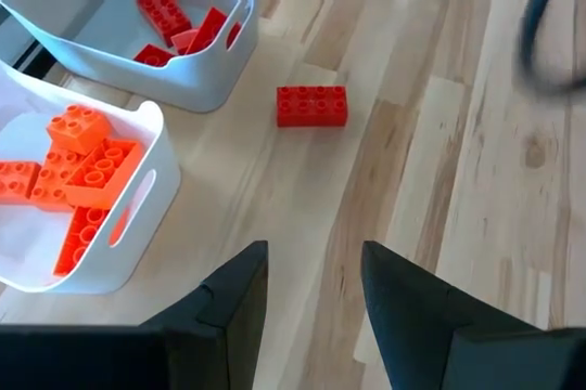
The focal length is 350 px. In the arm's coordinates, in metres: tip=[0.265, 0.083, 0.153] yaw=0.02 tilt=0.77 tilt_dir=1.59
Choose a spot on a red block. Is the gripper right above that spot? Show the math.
Red block: at (311, 105)
Going straight down, the gripper lands at: (303, 315)
Offset right in the image ≈ 0.011 m
Offset up in the image ≈ 0.176 m
Image right, in the arm's axes = (cos(yaw), sin(yaw)) = (cos(0.02), sin(0.02)) = (1.000, 0.020)
Image up, in the arm's axes = (-sin(yaw), cos(yaw)) = (-0.020, 1.000)
Move = offset right · image right + offset up · image up = 0.011 · (1.000, 0.020) + 0.176 · (-0.020, 1.000) = (0.007, 0.176) m
New position = tip + move = (0.265, 0.083) + (0.007, 0.176) = (0.272, 0.259) m
Distance to move = √(0.007² + 0.176²) = 0.176 m
Lined up (within 0.02 m)? 0.176 ≥ 0.02, so no
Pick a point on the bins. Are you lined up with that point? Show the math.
Bins: at (147, 230)
Going straight down, the gripper lands at: (303, 315)
Offset right in the image ≈ -0.120 m
Offset up in the image ≈ 0.061 m
Image right, in the arm's axes = (cos(yaw), sin(yaw)) = (cos(0.02), sin(0.02)) = (1.000, 0.020)
Image up, in the arm's axes = (-sin(yaw), cos(yaw)) = (-0.020, 1.000)
Move = offset right · image right + offset up · image up = -0.120 · (1.000, 0.020) + 0.061 · (-0.020, 1.000) = (-0.121, 0.059) m
New position = tip + move = (0.265, 0.083) + (-0.121, 0.059) = (0.144, 0.142) m
Distance to move = √((-0.121)² + 0.059²) = 0.135 m
Lined up (within 0.02 m)? 0.135 ≥ 0.02, so no
